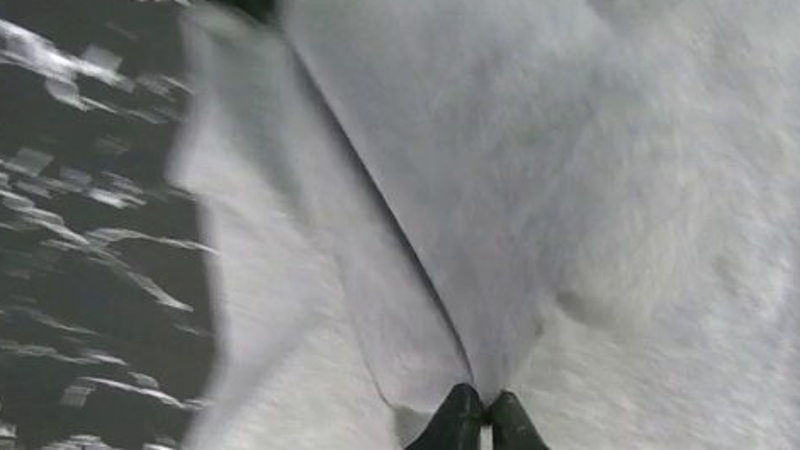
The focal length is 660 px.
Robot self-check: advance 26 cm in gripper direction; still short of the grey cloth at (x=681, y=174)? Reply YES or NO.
NO

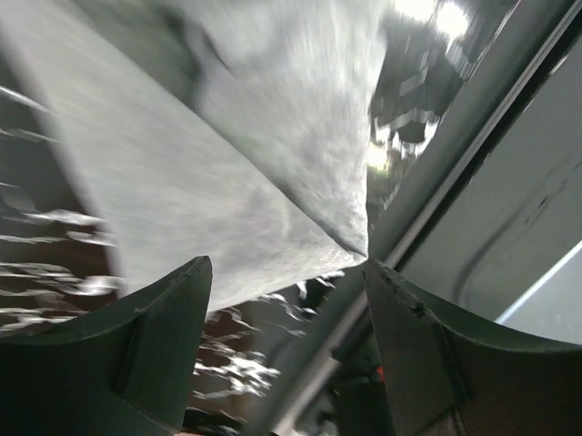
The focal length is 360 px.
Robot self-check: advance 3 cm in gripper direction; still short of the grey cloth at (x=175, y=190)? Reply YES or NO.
YES

